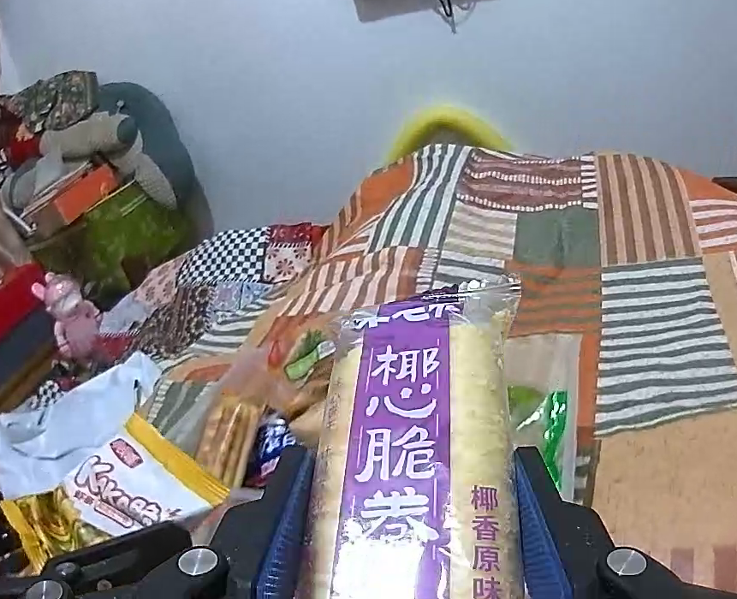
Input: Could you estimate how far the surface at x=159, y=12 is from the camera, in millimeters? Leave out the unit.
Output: 1528
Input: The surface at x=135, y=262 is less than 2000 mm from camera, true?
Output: yep
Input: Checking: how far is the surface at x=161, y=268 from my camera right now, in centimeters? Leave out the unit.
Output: 128.9
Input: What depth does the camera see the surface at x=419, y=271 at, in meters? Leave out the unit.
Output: 0.610
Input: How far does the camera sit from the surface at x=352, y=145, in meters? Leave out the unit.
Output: 1.644
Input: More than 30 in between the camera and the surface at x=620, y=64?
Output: yep
